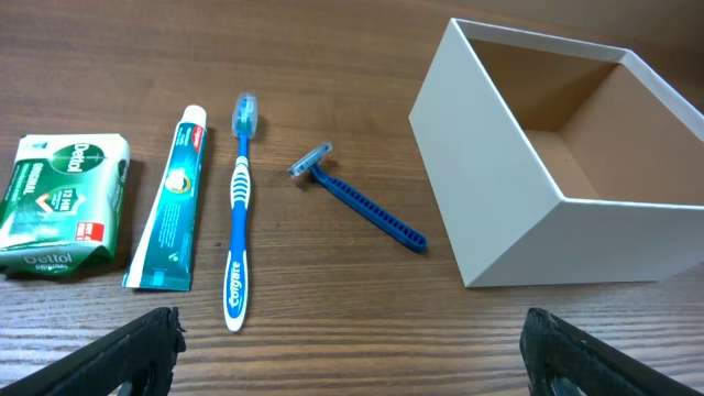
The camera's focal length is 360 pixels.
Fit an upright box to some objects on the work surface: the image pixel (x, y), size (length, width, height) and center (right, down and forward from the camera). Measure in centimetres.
1. toothpaste tube: [162, 260], [13.5, 3.4, 2.3], [-11.2, -0.5, 23.8] cm
2. blue disposable razor: [411, 239], [11.2, 2.8, 1.7], [0.7, 0.1, 26.9] cm
3. blue white toothbrush: [244, 119], [17.7, 1.9, 2.4], [-7.6, -0.2, 24.4] cm

